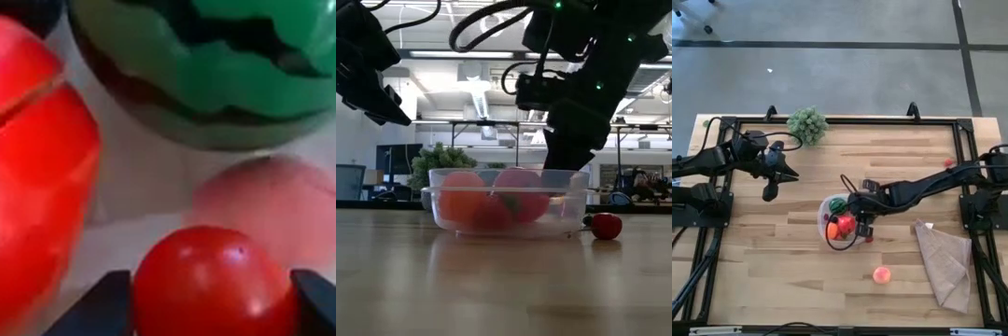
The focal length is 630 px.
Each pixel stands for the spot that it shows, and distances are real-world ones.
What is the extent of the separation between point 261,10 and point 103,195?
6.3 centimetres

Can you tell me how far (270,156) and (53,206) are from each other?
0.06m

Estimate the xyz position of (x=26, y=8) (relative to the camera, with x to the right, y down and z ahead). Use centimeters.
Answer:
(-2.7, -3.0, 12.1)

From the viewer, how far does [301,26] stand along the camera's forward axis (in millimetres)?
90

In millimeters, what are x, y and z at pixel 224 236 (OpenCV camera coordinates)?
(8, 10, 96)

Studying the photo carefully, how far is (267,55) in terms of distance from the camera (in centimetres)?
9.2

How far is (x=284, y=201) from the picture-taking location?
5.27 inches

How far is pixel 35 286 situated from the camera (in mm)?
99

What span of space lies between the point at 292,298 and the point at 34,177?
44 millimetres

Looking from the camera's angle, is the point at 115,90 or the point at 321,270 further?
the point at 321,270

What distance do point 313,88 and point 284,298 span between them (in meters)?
0.03

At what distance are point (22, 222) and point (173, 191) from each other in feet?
0.17

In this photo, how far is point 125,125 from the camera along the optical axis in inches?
5.55

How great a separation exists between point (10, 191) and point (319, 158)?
3.28 inches

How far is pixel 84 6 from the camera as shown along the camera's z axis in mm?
100

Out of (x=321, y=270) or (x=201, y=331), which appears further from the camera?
(x=321, y=270)

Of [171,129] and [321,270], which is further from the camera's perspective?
[321,270]

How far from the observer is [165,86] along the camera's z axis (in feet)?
0.32

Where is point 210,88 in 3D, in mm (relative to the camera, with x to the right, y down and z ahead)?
(6, -12, 96)

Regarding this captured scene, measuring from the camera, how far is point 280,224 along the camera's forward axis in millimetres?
132

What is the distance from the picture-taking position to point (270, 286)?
0.305 feet
